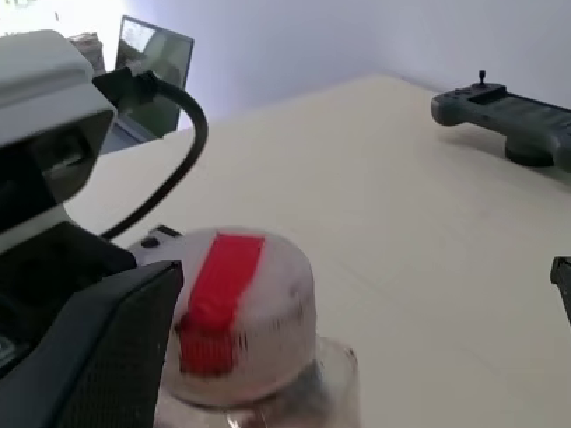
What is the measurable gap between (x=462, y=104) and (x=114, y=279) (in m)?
0.594

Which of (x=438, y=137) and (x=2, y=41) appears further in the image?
(x=438, y=137)

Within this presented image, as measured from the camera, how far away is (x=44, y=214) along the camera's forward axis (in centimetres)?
16.4

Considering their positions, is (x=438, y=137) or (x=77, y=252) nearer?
(x=77, y=252)

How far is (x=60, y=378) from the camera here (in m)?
0.063

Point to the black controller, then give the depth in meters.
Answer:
(529,130), 0.552 meters

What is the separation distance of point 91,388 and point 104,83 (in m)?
0.110

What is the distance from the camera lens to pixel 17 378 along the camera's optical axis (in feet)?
0.211

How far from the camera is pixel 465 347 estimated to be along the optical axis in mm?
368

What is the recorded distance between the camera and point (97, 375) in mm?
68

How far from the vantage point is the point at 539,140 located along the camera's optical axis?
1.767 feet

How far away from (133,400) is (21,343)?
0.093 metres

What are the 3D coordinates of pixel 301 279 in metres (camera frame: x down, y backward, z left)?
(0.014, -0.122, -0.004)

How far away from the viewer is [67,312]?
0.251 ft

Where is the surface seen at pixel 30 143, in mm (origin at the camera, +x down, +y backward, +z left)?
(-16, -131, 59)

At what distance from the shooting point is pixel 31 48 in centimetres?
13.9

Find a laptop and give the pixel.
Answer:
(151, 56)

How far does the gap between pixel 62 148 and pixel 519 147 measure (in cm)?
54.0
